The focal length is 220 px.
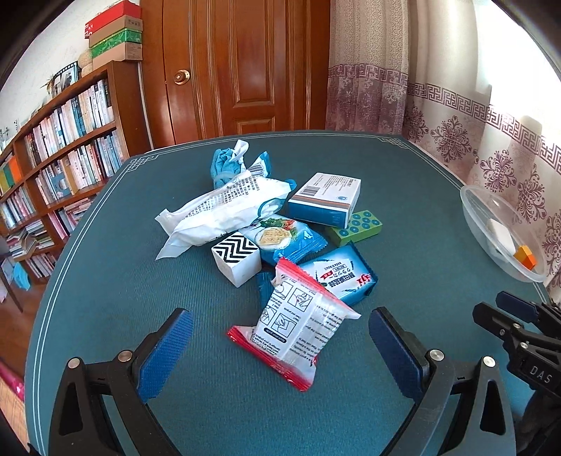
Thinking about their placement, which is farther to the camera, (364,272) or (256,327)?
(364,272)

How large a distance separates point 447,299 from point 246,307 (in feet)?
0.650

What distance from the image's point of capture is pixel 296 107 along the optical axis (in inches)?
33.73

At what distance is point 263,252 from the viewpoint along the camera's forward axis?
0.177 metres

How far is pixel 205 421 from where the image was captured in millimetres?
106

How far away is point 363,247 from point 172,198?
0.876 ft

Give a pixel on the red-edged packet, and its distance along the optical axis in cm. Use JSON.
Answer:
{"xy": [296, 333], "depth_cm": 12.1}

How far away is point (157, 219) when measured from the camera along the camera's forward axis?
0.654 feet

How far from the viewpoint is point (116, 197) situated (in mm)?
301

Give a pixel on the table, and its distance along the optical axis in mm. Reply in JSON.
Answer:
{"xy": [403, 182], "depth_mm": 322}

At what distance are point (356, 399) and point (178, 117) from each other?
1.087 metres

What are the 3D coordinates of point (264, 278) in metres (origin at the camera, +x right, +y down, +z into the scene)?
(-0.014, 0.026, 0.175)

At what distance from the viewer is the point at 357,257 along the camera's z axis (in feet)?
0.600

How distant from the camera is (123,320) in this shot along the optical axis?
0.508 ft

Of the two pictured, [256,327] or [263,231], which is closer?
[256,327]

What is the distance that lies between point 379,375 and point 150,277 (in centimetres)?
22.6

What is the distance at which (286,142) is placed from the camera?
42.5 centimetres

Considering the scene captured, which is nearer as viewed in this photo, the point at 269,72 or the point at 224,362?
the point at 224,362

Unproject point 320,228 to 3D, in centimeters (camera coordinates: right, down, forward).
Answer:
(4.3, -2.1, 23.8)
